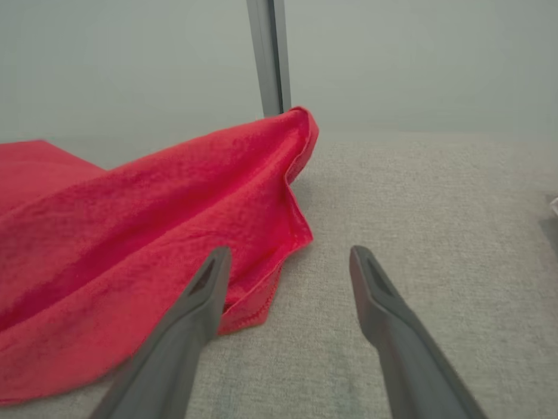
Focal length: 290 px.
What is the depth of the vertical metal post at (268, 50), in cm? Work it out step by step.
Real size ~ 6.5 cm
Endpoints: (254, 52), (287, 49)
Apparent size = sqrt((287 - 254)**2 + (52 - 49)**2) = 33 px
Distance = focal length * real size / apparent size = 290 * 6.5 / 33 = 57.1 cm
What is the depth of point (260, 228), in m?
0.168
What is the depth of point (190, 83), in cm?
64.0
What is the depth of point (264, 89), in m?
0.625
